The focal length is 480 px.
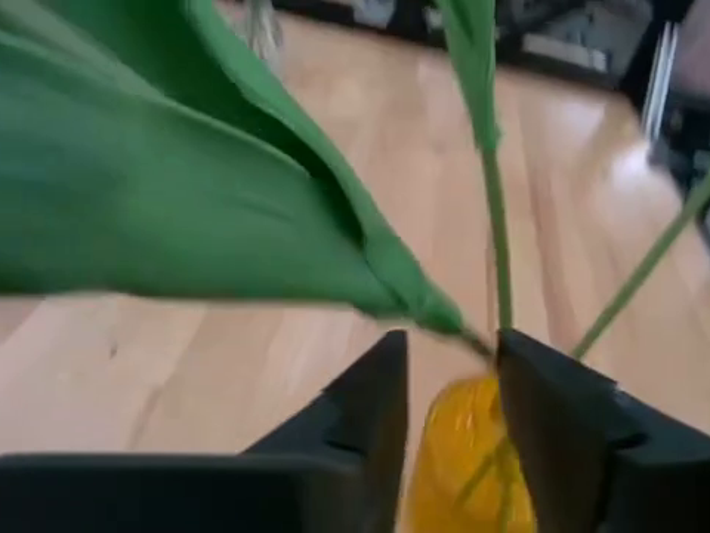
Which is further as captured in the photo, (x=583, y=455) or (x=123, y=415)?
(x=123, y=415)

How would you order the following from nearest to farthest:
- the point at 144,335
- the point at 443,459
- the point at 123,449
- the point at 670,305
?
the point at 443,459 → the point at 123,449 → the point at 144,335 → the point at 670,305

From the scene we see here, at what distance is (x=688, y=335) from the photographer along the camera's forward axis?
14.09 inches

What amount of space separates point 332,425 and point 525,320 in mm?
315

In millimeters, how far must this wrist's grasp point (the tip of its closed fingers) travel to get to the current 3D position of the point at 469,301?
256

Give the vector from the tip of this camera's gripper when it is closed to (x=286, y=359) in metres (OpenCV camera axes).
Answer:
(-0.064, 0.038, 0.197)

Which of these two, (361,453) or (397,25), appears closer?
(361,453)

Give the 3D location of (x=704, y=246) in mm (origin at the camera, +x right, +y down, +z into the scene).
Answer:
(354, -20, 448)

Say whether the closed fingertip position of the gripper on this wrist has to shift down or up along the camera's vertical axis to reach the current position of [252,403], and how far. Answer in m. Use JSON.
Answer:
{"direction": "down", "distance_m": 0.058}

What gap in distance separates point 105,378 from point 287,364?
0.100 metres

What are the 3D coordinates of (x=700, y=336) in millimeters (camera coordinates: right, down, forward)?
(280, 57, 358)

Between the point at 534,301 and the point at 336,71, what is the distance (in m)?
0.420

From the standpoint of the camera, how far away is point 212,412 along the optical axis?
27.4cm

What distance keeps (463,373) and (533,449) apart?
240mm

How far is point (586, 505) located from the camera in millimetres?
58

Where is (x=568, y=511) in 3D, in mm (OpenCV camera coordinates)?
(30, 34, 63)

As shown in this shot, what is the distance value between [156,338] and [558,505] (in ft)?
0.919

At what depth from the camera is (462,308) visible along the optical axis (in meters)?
0.349

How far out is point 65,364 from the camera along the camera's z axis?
28.6 centimetres

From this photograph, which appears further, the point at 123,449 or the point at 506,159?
the point at 506,159

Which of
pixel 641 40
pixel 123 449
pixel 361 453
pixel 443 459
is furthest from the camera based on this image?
pixel 641 40

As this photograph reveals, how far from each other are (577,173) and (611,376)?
287mm

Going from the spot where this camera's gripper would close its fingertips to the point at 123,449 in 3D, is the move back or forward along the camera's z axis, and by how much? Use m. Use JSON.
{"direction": "forward", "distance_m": 0.148}

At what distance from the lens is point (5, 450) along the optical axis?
0.250 metres

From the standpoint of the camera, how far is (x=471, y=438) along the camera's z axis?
0.639 feet

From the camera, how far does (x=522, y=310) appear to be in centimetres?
35.6

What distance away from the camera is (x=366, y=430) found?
62 millimetres
